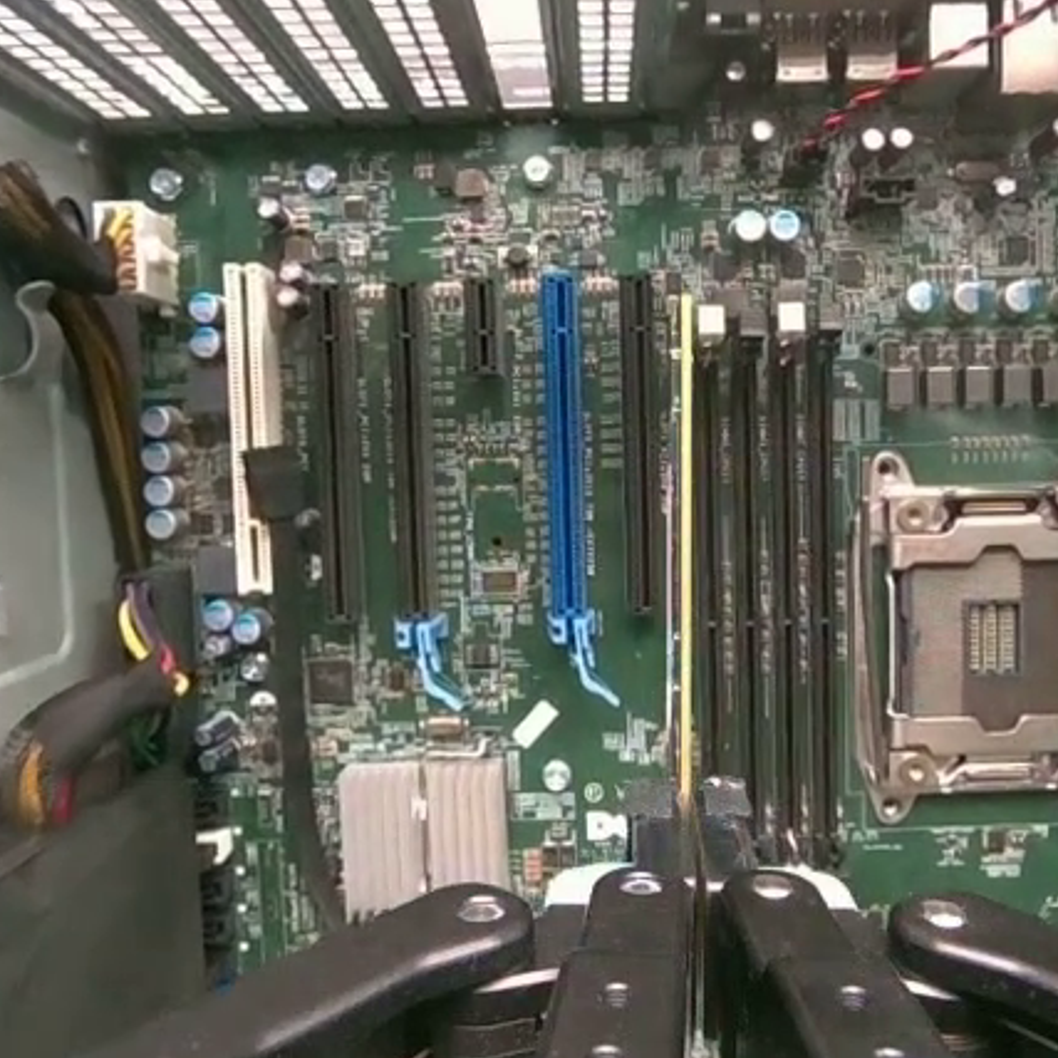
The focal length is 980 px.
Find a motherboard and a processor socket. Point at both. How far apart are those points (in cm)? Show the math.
Motherboard: pixel (737, 419), depth ≈ 26.4 cm
Processor socket: pixel (994, 588), depth ≈ 26.6 cm
Offset across the image ≈ 8.4 cm
Depth offset = 26.6 − 26.4 = 0.2 cm
Straight-line distance = √(offset across the image² + depth offset²) = √(8.4² + 0.2²) = 8.4 cm
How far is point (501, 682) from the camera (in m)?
0.270
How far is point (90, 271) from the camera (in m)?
0.211
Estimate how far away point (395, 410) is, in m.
0.259
